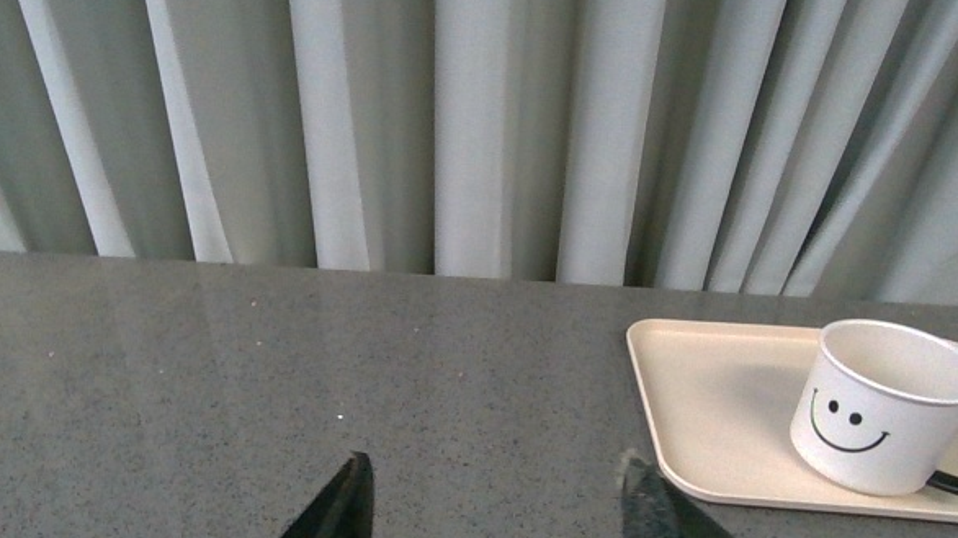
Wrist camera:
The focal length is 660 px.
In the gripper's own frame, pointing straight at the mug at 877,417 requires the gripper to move down.
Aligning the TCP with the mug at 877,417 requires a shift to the right.
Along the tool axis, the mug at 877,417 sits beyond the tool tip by 23.6 cm.
